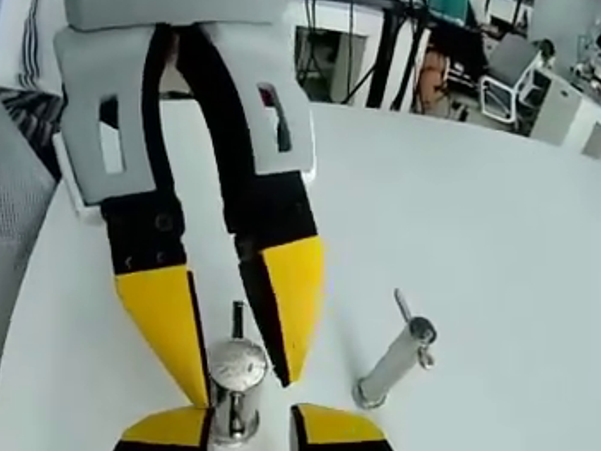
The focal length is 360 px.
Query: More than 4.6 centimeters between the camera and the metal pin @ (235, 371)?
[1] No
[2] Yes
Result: 2
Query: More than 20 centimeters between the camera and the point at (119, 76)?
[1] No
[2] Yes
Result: 1
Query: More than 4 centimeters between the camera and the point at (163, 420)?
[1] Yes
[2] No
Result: 1
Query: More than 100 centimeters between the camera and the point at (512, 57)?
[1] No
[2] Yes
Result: 2
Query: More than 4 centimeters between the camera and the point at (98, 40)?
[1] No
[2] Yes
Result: 2
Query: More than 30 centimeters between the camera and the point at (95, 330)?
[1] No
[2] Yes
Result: 1
